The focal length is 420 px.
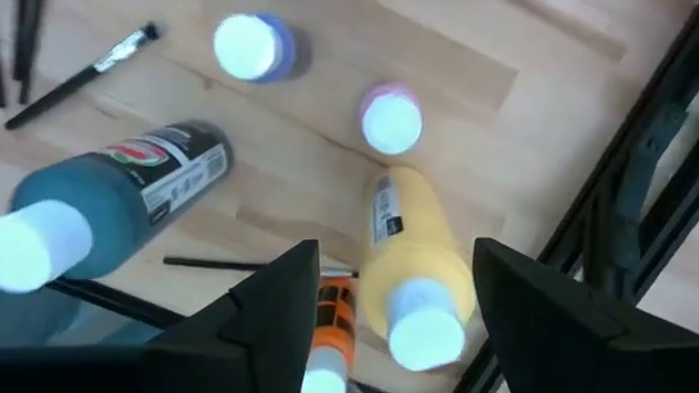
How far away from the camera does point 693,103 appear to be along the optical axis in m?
0.265

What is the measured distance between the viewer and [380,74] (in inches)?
10.79

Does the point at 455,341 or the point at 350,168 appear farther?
the point at 350,168

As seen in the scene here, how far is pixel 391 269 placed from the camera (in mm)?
170

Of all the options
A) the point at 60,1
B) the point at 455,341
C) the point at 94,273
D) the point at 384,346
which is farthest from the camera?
the point at 384,346

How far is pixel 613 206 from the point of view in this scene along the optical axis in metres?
0.252

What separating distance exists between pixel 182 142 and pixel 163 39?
88 millimetres

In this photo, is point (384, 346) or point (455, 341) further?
point (384, 346)

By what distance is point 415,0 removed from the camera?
258 millimetres

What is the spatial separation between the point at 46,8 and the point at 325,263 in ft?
0.829

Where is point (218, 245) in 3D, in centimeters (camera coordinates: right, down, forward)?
(-10.0, 3.7, 32.0)

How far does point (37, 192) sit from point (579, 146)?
307mm

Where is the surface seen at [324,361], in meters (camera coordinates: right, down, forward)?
(-0.014, 0.095, 0.239)

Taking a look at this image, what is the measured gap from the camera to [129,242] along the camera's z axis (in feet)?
0.575

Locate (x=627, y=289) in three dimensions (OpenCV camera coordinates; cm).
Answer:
(16.6, 5.6, 23.9)

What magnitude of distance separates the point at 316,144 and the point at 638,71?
22.2 cm

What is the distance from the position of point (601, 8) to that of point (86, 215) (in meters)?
0.306

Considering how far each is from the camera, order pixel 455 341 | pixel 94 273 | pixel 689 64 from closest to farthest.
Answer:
pixel 455 341
pixel 94 273
pixel 689 64

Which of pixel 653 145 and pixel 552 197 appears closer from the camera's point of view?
pixel 653 145

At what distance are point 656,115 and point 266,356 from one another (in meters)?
0.290

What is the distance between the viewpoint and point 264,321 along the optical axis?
65mm

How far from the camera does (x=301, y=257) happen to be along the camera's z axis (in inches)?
3.58

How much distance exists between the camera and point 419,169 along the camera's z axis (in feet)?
0.964
